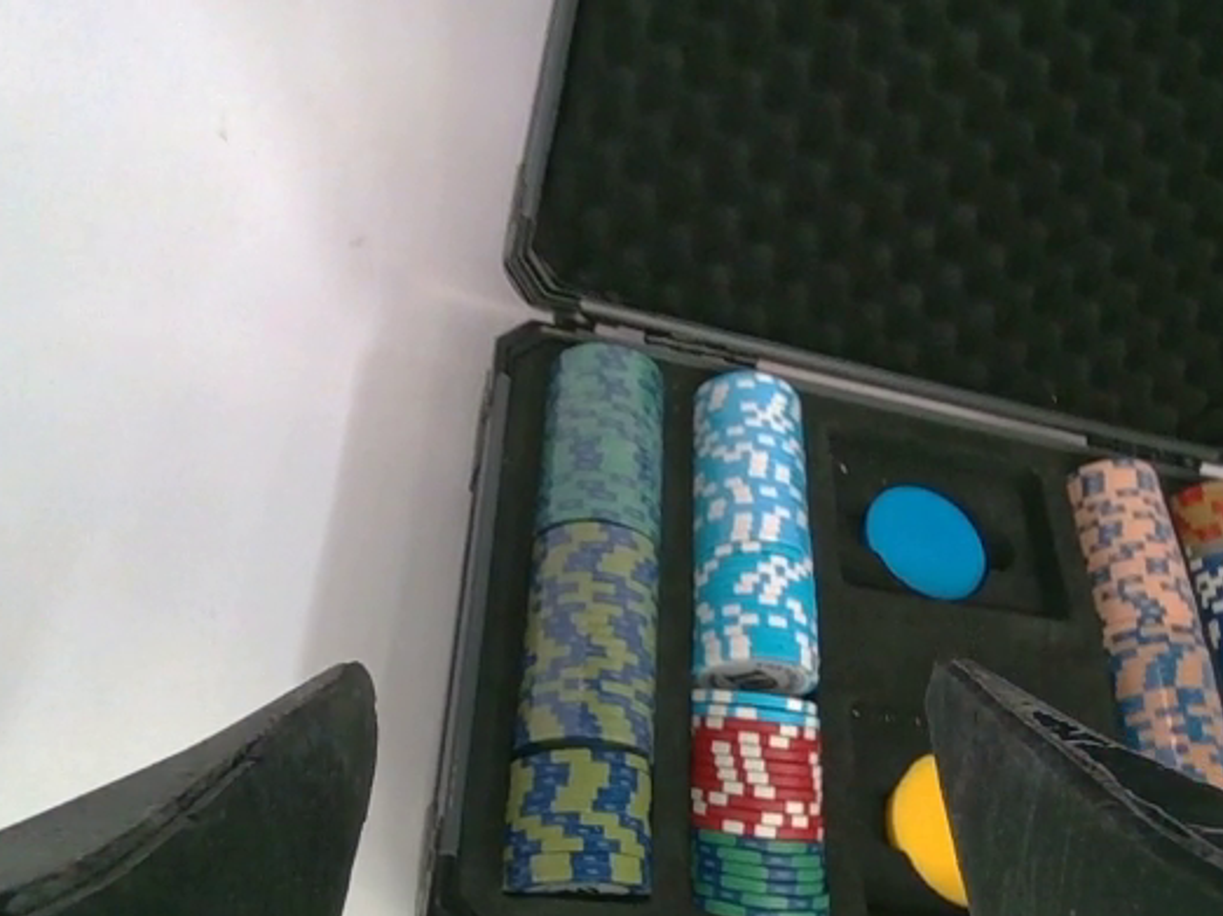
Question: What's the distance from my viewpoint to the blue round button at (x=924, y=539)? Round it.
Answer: 38 cm from the camera.

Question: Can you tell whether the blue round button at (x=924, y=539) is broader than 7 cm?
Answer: nope

